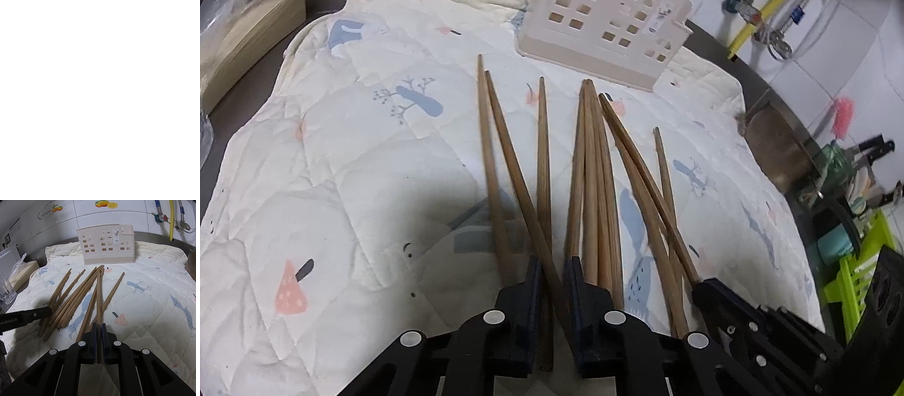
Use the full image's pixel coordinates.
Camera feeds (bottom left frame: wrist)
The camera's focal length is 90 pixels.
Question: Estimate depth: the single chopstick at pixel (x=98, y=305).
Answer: approx. 6.5 inches

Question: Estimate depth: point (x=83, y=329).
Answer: approx. 5.3 inches

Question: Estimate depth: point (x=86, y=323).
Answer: approx. 5.7 inches

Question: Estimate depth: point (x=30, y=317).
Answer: approx. 4.4 inches

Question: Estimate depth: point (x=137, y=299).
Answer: approx. 6.7 inches

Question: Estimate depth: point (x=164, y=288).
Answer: approx. 7.1 inches

